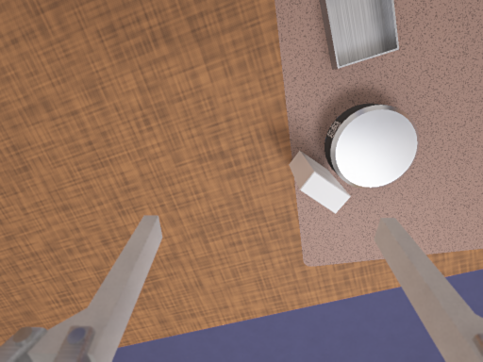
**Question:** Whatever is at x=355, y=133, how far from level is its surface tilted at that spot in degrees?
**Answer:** 0°

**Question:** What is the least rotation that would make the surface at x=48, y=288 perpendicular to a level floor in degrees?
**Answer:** 90°

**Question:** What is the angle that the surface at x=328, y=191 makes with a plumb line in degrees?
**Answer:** 90°

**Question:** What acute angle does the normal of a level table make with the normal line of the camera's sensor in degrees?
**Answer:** 19°

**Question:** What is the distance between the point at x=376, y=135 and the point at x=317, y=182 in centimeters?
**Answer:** 9 cm

